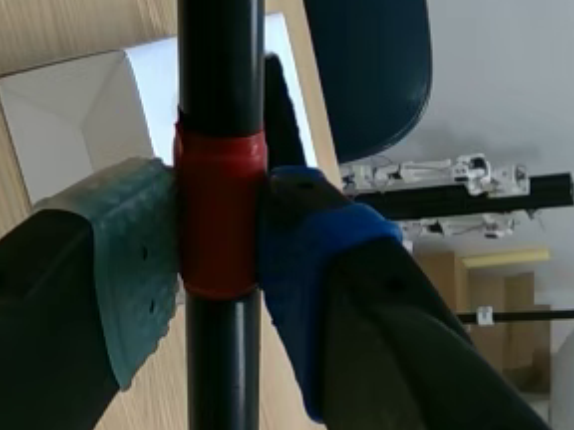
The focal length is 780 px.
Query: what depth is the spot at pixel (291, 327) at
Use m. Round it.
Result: 0.1 m
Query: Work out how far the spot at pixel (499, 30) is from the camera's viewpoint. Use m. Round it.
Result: 1.6 m
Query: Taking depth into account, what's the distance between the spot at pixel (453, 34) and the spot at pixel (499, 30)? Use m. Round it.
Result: 0.1 m
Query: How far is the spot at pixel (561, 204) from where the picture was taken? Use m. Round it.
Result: 1.9 m
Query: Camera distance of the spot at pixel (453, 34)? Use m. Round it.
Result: 1.6 m
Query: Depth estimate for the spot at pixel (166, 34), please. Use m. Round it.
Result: 0.5 m
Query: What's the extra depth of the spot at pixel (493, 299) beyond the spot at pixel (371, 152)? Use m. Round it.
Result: 1.8 m
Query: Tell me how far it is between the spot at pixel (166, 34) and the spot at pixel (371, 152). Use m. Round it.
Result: 0.3 m
